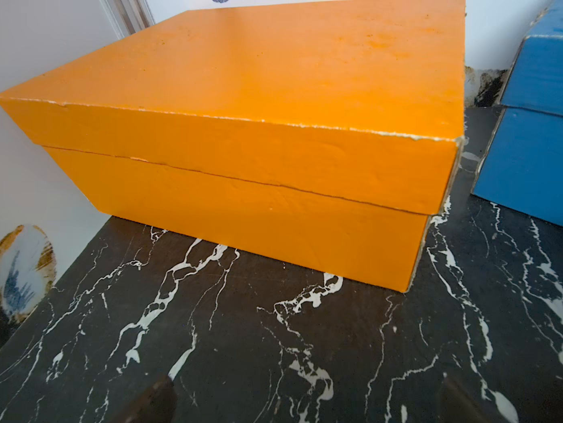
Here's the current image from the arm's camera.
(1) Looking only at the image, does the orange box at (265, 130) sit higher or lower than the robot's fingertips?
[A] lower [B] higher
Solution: B
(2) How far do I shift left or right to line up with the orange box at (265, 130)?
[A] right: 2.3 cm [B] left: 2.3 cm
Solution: B
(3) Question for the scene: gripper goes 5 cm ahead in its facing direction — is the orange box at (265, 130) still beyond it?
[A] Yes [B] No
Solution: A
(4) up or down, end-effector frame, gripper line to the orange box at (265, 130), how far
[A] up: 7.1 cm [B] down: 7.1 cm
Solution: A
